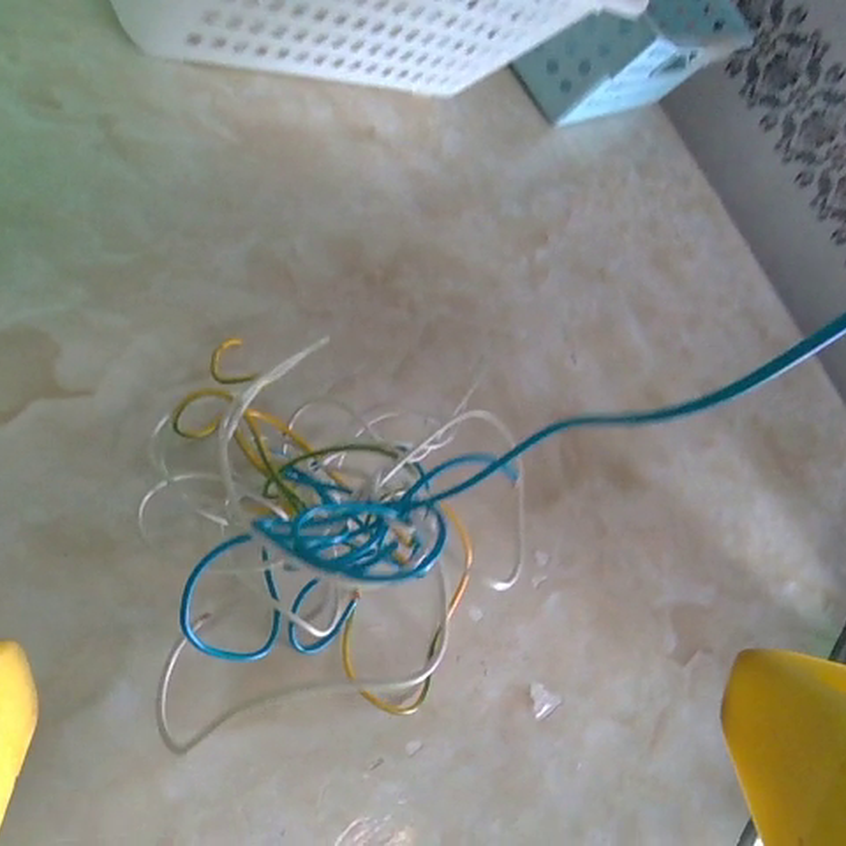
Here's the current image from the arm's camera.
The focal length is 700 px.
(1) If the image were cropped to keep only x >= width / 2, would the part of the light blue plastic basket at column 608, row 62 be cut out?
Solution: no
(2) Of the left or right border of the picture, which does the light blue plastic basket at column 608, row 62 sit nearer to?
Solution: right
